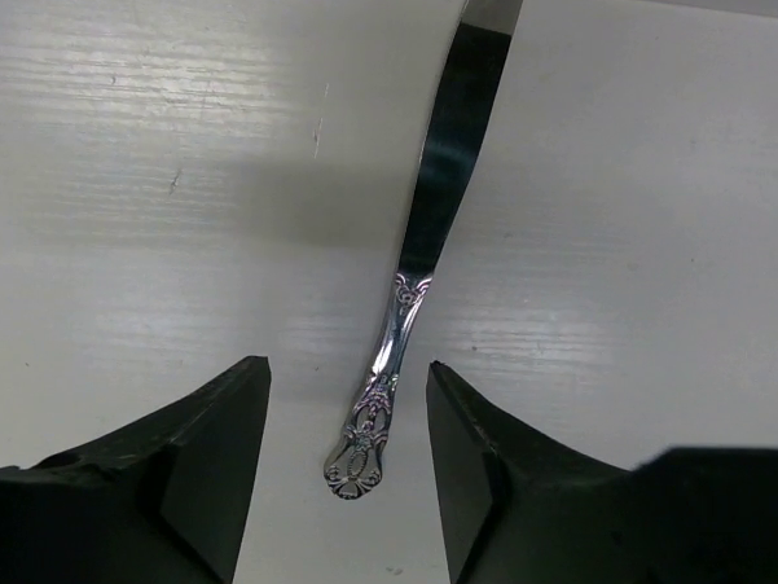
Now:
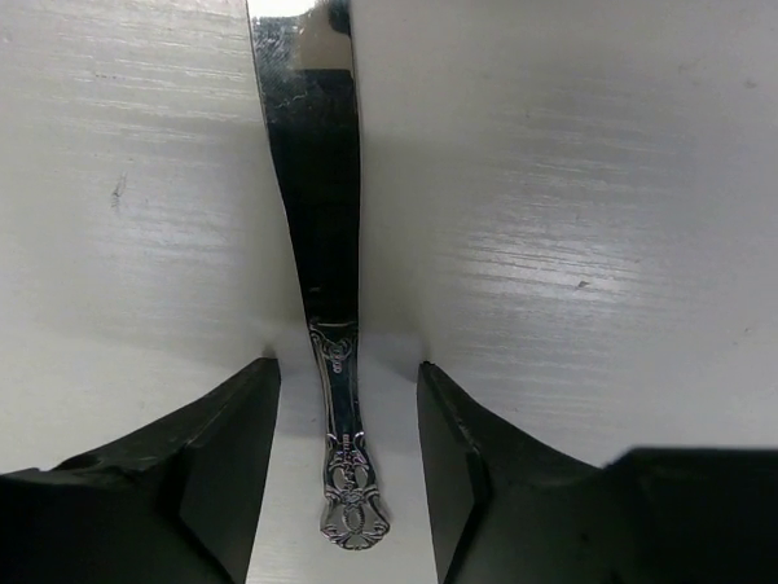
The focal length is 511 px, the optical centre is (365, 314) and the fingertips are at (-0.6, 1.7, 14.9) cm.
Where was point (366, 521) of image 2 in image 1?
[366, 467]
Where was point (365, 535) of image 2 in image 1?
[359, 483]
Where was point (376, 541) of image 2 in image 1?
[365, 492]
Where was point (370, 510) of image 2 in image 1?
[373, 457]
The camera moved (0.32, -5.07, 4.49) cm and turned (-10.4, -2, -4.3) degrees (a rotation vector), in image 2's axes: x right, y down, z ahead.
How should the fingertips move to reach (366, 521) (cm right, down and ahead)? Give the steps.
In image 1: (366, 467)
Lens distortion: small
Without the rotation = (366, 467) rotated by (10.4, 2, 4.3) degrees = (376, 371)
Shift in y = 371 - 521 = -150 px
Pixels from centre = 371 - 314 = 57 px
Depth = (focal length * move down - pixels from centre * move ahead) / shift = (511 * (-5.07) - 57 * 4.49) / (-150) = (-2590.77 - 255.93) / (-150) = -2846.7 / (-150) = 19.0 cm
Right of the camera = (x - centre x) * depth / focal length = (366 - 365) * 19.0 / 511 = 0.0 cm
Down from the camera = (y - centre y) * depth / focal length = (521 - 314) * 19.0 / 511 = 7.7 cm
Offset = (right, down, depth) - fingertips = (0.0, 7.7, 19.0) - (-0.6, 1.7, 14.9) = (0.6, 6.0, 4.1) cm
Between the fingers? no
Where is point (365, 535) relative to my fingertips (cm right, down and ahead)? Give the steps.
In image 1: (359, 483)
Lens distortion: small
Without the rotation = (359, 483) rotated by (10.4, 2, 4.3) degrees = (368, 385)
Shift in y = 385 - 535 = -150 px
Pixels from centre = 385 - 314 = 71 px
Depth = (focal length * move down - pixels from centre * move ahead) / shift = (511 * (-5.07) - 71 * 4.49) / (-150) = (-2590.77 - 318.79) / (-150) = -2909.56 / (-150) = 19.4 cm
Right of the camera = (x - centre x) * depth / focal length = (365 - 365) * 19.4 / 511 = 0.0 cm
Down from the camera = (y - centre y) * depth / focal length = (535 - 314) * 19.4 / 511 = 8.4 cm
Offset = (right, down, depth) - fingertips = (0.0, 8.4, 19.4) - (-0.6, 1.7, 14.9) = (0.6, 6.7, 4.5) cm
Between the fingers? no
